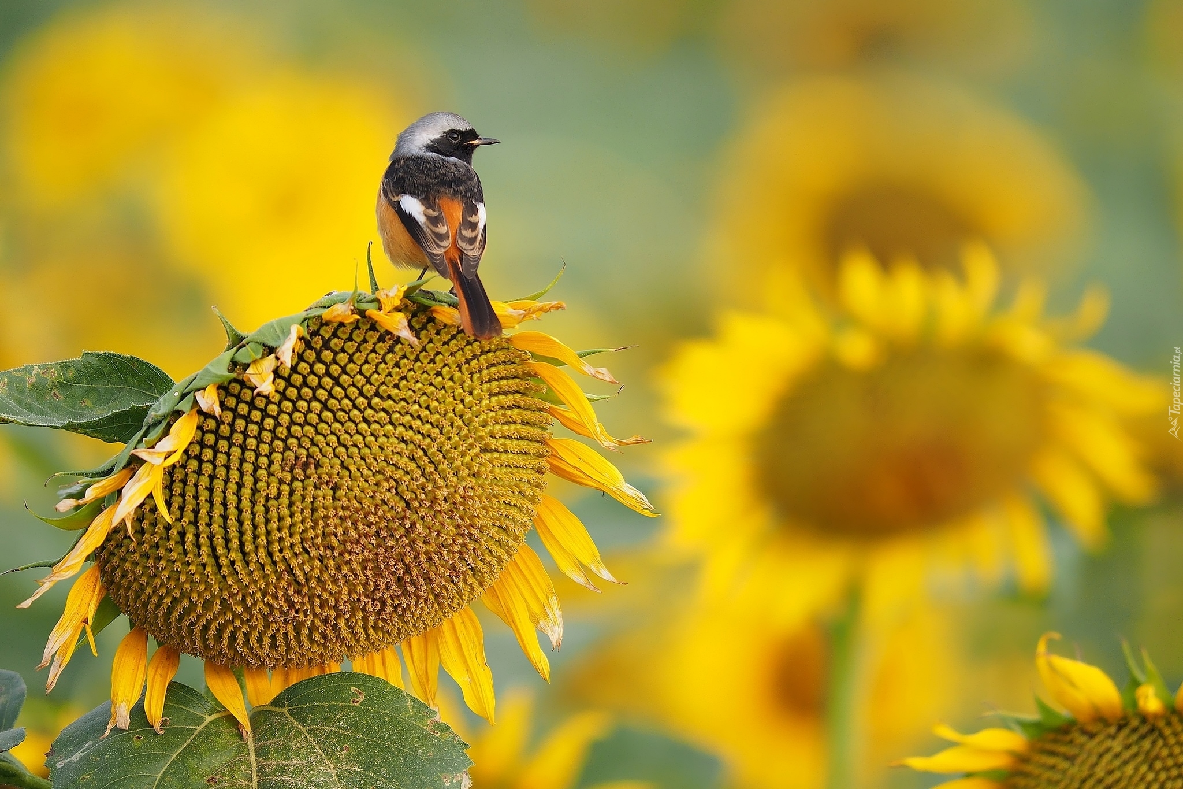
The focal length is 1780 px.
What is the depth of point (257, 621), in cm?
86.9
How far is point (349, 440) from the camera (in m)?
0.873
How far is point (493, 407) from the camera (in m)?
0.906
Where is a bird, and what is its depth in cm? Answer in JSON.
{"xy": [439, 212], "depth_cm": 95.3}
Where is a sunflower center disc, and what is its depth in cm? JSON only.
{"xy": [339, 502], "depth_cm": 86.6}
